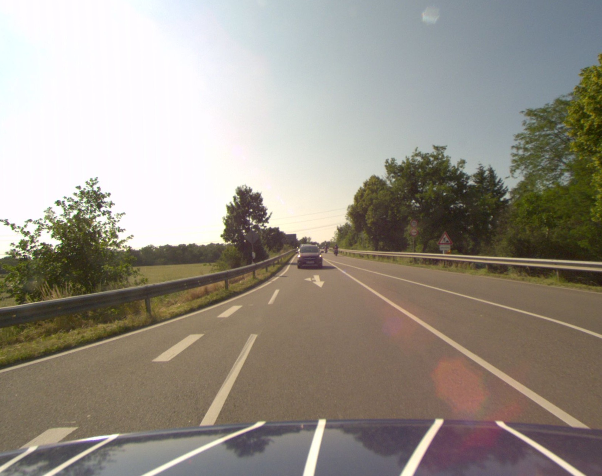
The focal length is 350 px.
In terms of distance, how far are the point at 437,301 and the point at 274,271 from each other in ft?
45.1

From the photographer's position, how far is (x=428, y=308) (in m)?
8.27

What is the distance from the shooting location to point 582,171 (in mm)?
19378

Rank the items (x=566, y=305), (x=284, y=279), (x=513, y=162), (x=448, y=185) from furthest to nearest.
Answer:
1. (x=513, y=162)
2. (x=448, y=185)
3. (x=284, y=279)
4. (x=566, y=305)

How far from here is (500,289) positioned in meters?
11.0

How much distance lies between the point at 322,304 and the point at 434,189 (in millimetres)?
18851

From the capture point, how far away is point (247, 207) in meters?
32.1

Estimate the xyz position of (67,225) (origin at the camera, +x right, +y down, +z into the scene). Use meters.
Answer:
(-7.66, -0.41, 11.99)

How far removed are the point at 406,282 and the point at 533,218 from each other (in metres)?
19.3

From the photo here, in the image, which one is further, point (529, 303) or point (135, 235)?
point (135, 235)

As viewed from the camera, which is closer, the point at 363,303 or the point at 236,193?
the point at 363,303

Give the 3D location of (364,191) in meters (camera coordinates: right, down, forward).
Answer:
(8.24, -5.81, 43.68)

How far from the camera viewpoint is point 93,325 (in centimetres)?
898

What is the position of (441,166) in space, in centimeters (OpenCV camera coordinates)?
(1141, -572, 2748)

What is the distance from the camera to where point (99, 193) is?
11.3 m

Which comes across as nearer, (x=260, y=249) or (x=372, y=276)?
(x=372, y=276)

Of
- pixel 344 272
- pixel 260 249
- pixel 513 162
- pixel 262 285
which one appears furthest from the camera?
pixel 513 162

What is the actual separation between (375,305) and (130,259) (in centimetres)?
891

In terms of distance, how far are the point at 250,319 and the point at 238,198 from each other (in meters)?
25.8

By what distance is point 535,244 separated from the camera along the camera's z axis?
26.1m

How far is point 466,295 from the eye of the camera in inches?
392

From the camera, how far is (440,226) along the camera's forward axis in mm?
25700

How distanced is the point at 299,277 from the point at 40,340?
11220 mm
